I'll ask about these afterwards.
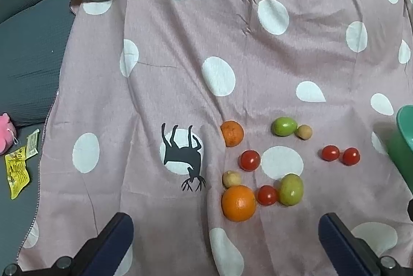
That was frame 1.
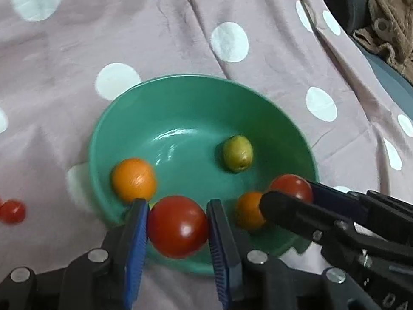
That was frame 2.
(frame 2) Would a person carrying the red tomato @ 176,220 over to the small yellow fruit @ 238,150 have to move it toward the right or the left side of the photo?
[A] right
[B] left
[A]
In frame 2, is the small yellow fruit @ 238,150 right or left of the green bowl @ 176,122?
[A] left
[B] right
[B]
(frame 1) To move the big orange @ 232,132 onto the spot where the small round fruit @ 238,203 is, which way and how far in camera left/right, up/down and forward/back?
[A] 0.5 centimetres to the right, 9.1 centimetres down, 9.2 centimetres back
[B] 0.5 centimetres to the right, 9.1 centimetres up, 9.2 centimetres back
[A]
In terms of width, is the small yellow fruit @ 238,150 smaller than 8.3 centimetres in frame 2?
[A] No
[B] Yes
[B]
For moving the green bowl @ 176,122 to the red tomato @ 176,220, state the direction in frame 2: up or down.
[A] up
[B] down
[B]
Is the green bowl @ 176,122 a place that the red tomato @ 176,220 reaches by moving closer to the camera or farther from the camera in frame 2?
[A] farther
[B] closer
[A]
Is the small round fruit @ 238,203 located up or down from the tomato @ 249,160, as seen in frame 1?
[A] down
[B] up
[A]
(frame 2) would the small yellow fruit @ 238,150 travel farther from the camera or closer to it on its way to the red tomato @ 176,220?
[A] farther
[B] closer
[B]
